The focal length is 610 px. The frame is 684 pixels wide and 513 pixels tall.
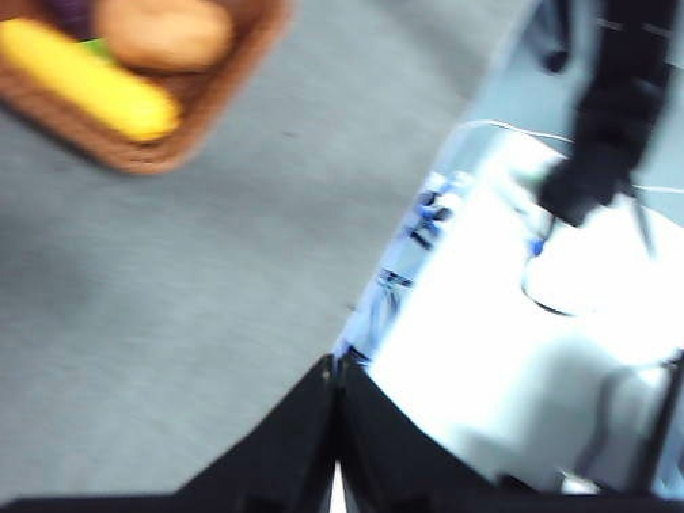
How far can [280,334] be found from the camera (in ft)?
1.53

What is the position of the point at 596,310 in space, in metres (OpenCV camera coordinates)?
(0.222, 0.047, 0.544)

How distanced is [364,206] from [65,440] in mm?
284

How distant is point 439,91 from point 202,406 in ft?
1.18

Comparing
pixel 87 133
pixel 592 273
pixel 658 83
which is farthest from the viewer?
pixel 592 273

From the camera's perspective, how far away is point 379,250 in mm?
513

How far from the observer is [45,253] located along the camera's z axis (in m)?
0.44

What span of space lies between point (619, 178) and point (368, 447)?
480 mm

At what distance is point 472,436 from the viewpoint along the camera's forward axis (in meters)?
0.48

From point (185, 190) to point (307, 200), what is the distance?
9.9 cm

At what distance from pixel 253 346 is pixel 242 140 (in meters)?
0.17

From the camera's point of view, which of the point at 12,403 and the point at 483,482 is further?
the point at 12,403

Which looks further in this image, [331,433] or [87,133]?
[87,133]

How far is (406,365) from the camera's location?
48.4cm

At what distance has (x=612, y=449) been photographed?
19.74 inches

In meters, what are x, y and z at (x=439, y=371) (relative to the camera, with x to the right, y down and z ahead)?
(0.077, 0.091, 0.489)

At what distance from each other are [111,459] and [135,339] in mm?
81

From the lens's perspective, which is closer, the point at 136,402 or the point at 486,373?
the point at 136,402

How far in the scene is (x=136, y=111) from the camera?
18.54 inches

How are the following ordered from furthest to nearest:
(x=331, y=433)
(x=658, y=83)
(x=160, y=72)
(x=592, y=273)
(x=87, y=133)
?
1. (x=592, y=273)
2. (x=160, y=72)
3. (x=658, y=83)
4. (x=87, y=133)
5. (x=331, y=433)

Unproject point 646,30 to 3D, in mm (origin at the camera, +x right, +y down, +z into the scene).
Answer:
(225, -167, 459)

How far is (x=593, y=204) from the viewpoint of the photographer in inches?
20.99

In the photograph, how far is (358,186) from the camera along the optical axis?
0.53 metres
